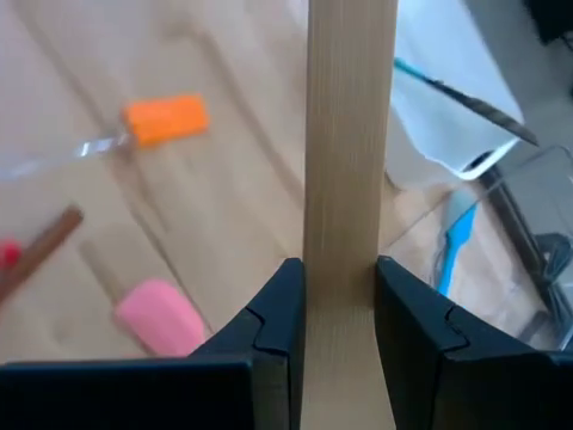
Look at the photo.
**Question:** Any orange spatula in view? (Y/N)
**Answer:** Y.

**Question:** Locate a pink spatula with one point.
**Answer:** column 161, row 318

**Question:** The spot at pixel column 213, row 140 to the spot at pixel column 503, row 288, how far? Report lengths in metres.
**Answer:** 0.374 meters.

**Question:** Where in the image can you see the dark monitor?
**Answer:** I don't see the dark monitor anywhere in the frame.

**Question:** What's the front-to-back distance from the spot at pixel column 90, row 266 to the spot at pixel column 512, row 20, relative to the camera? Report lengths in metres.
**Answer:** 1.876 meters.

